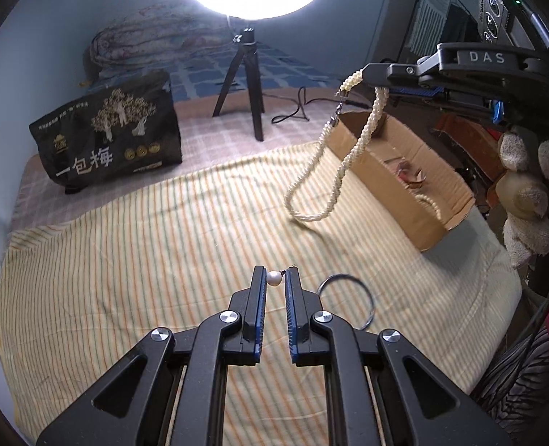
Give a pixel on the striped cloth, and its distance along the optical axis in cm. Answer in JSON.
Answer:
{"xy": [129, 278], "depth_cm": 20.3}

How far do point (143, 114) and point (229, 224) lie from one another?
0.192 m

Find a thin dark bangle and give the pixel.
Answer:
[342, 275]

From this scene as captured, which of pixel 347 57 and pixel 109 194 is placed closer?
pixel 109 194

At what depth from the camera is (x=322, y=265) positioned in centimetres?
24.5

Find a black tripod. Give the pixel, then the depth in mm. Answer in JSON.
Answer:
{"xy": [254, 83], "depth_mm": 322}

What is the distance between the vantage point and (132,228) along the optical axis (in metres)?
0.237

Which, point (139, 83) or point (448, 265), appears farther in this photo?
point (448, 265)

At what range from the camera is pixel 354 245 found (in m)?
0.268

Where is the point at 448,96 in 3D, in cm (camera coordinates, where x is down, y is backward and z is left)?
(-9.6, -11.1, -13.5)

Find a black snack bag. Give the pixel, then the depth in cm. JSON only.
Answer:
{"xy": [111, 133], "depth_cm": 22.9}

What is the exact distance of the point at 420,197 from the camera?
32.3 centimetres

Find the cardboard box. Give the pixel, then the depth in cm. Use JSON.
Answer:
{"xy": [382, 198], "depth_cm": 30.6}

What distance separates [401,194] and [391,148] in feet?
0.664

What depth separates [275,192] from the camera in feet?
0.983

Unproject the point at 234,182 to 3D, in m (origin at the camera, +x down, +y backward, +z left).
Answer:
(-0.056, -0.300, 0.055)

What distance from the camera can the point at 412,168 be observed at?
35.8 centimetres

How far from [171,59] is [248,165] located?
0.892m

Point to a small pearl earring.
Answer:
(273, 279)

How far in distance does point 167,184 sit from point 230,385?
260mm

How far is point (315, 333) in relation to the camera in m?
0.070

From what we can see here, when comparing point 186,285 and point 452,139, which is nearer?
point 186,285

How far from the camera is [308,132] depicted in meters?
0.407
